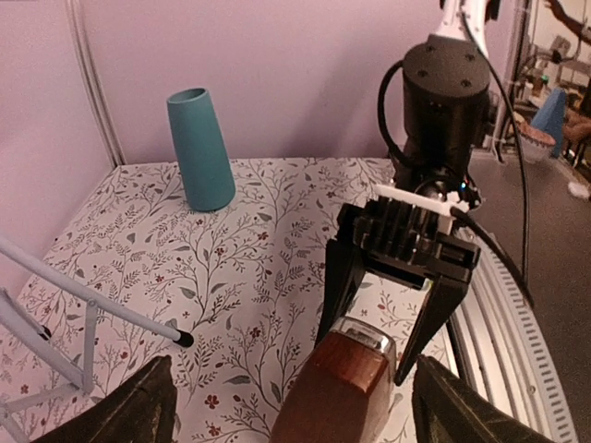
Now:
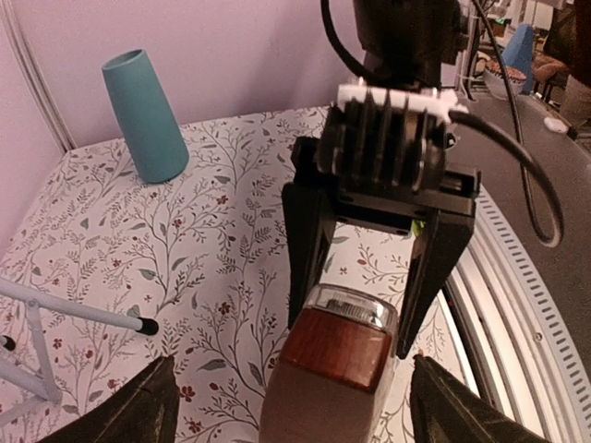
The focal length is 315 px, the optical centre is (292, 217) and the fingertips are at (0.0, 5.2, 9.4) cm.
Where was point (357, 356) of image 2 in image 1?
[361, 369]
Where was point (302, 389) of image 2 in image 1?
[316, 388]
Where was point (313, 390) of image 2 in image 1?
[324, 389]
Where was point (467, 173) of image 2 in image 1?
[469, 249]
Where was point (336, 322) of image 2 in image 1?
[351, 344]
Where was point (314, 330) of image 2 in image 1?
[334, 347]
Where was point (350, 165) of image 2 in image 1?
[372, 244]
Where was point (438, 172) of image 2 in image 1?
[427, 255]
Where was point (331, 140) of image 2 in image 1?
[363, 227]
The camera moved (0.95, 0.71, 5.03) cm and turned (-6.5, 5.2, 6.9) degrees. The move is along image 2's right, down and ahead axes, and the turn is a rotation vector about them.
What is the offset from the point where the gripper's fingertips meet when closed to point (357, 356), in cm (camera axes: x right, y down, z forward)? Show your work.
Match in image 1: (361, 369)
Lens distortion: too large to triangulate
Depth by eye ≈ 10.3 cm
Right of the camera ≈ 2.3 cm
Down from the camera ≈ 4.9 cm
Offset = (right, down, depth) - fingertips = (2.3, 4.9, 10.3) - (0.0, 5.2, 9.4) = (2.3, -0.3, 0.9) cm
Between the fingers? maybe
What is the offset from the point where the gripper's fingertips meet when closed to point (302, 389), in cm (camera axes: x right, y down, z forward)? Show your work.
Match in image 1: (316, 388)
Lens distortion: too large to triangulate
Depth by eye ≈ 10.8 cm
Right of the camera ≈ 0.4 cm
Down from the camera ≈ 6.5 cm
Offset = (right, down, depth) - fingertips = (0.4, 6.5, 10.8) - (0.0, 5.2, 9.4) = (0.4, 1.3, 1.4) cm
Between the fingers? no
